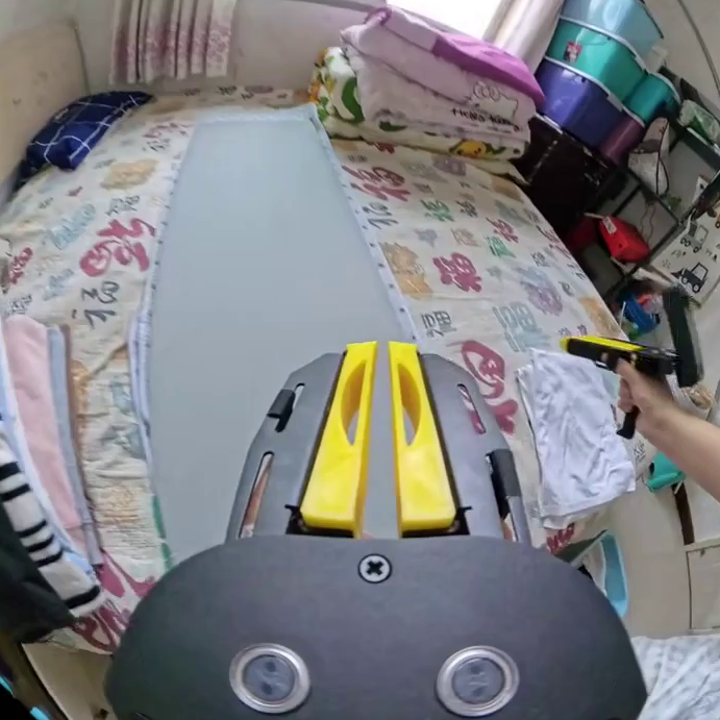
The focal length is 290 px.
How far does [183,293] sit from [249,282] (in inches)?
6.13

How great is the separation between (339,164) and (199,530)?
120.8 centimetres

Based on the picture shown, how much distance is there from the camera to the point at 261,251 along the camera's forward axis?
69.0 cm

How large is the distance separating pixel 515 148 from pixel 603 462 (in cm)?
161.5

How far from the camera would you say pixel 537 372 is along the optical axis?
0.72 meters

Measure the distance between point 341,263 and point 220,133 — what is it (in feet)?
3.06

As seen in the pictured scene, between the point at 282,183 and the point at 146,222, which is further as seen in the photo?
the point at 282,183

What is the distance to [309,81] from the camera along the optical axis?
1.33 metres

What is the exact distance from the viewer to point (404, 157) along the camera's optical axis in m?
1.16

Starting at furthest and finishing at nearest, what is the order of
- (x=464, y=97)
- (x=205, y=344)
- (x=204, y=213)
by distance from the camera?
(x=464, y=97), (x=204, y=213), (x=205, y=344)

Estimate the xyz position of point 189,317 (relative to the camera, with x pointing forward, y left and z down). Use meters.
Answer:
(0.567, 0.368, -0.086)

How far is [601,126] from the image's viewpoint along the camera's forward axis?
3.749 feet

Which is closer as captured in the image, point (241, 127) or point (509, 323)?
point (509, 323)

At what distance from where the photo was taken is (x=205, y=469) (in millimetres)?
464

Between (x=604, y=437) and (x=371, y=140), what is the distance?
1.54 meters

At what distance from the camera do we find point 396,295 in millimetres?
729

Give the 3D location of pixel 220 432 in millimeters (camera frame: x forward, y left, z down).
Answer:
(490, 252, 133)

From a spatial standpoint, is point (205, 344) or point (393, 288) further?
point (393, 288)

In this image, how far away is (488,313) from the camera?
0.80m

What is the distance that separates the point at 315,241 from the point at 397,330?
33.8cm

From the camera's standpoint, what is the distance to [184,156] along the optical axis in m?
0.83

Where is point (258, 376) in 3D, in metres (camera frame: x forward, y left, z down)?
(0.551, 0.196, 0.034)

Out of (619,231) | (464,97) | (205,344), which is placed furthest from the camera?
(619,231)
